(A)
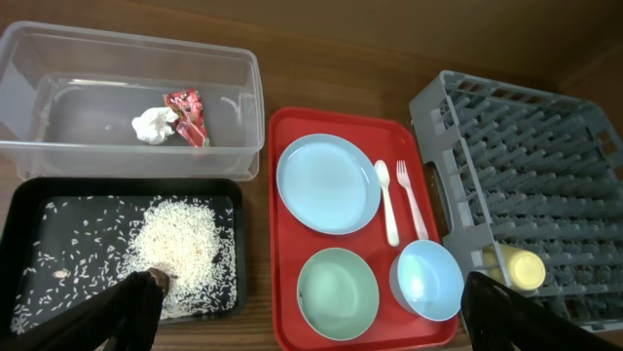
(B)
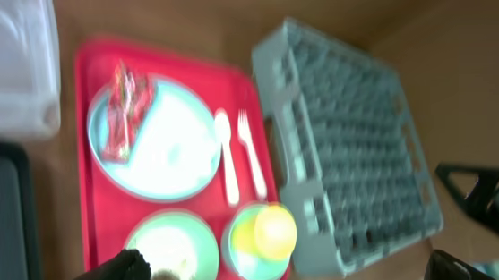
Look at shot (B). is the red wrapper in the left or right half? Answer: Left.
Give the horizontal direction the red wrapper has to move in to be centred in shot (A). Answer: Right.
